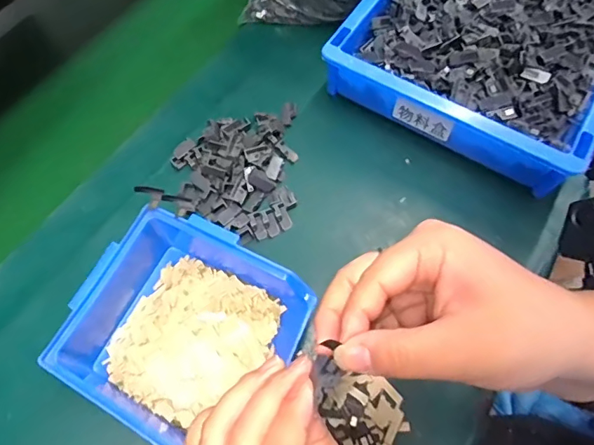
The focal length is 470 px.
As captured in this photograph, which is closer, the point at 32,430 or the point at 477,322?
the point at 477,322

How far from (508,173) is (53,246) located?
0.377 m

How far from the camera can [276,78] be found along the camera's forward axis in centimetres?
44.6

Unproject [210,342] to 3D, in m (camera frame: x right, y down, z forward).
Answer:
(-0.063, 0.083, 0.338)

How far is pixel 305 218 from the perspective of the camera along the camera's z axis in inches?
15.48

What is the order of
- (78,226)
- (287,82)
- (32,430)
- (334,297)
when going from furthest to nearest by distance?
(287,82) > (78,226) > (32,430) > (334,297)

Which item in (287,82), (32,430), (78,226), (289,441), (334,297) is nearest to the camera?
(289,441)

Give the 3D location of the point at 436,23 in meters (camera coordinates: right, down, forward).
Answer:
(0.124, -0.179, 0.409)

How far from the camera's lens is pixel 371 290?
8.90 inches

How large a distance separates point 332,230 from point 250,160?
90 millimetres

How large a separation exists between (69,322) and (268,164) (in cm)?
19.4

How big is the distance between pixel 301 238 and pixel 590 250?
197mm

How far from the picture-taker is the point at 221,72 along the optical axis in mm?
456

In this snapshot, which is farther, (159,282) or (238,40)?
(238,40)

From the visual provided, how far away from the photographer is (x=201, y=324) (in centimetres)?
34.4

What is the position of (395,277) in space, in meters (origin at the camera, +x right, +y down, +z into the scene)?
(0.045, 0.024, 0.226)

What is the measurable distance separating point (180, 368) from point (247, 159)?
0.170 meters

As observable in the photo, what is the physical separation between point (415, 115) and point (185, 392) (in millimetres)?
276

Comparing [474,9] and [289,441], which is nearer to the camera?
[289,441]

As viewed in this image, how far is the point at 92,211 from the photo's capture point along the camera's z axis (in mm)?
393

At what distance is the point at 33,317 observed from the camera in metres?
0.358

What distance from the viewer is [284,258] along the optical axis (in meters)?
0.378

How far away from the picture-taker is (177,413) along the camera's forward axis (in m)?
0.320
